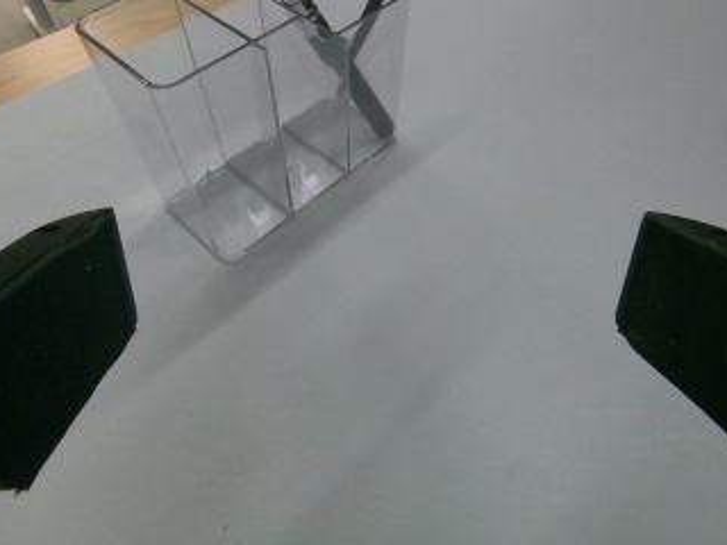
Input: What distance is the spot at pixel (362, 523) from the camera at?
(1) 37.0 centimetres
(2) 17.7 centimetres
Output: 2
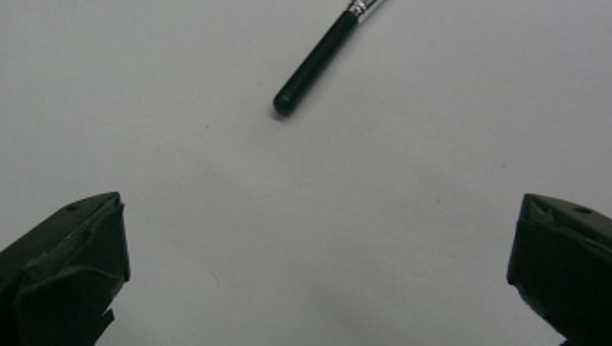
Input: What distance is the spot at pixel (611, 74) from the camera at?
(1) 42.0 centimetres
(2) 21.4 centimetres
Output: 2
